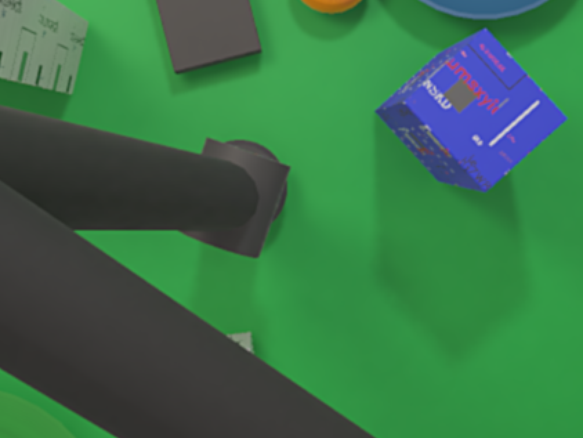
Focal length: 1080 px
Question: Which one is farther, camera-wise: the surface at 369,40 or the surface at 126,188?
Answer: surface at 369,40

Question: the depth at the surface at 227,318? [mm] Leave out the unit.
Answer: 843

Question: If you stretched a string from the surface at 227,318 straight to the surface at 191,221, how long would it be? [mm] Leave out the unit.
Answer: 318

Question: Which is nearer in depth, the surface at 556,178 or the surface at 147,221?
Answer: surface at 147,221

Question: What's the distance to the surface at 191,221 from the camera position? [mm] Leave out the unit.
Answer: 534

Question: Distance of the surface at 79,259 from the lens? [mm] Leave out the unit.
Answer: 284

